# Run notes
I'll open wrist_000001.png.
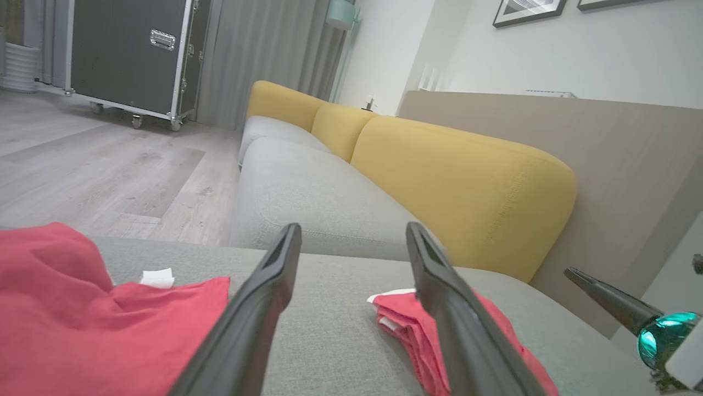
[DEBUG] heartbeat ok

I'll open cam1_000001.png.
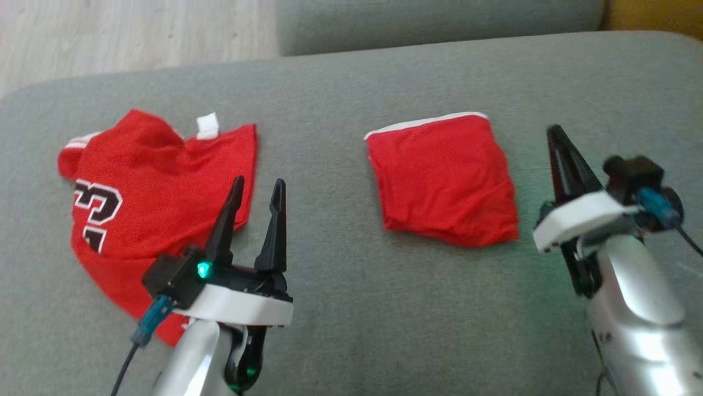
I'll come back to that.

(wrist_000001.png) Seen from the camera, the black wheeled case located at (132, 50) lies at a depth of 1.822 m.
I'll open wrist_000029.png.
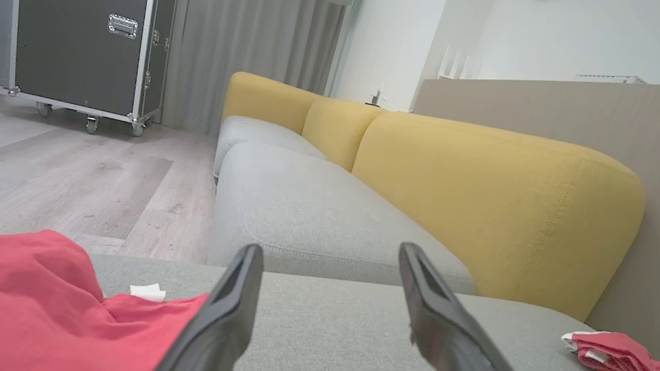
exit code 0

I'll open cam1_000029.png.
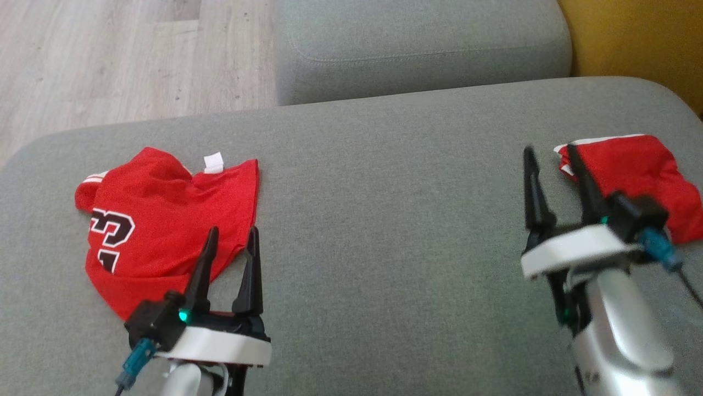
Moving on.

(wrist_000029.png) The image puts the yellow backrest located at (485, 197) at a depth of 0.878 m.
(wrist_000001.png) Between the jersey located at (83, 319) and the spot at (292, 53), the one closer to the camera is the jersey located at (83, 319).
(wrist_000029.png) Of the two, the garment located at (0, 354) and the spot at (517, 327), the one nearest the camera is the garment located at (0, 354).
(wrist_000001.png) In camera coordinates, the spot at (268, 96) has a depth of 2.472 m.
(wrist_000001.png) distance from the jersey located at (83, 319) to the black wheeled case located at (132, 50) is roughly 2.459 m
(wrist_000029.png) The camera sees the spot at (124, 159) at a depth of 1.926 m.
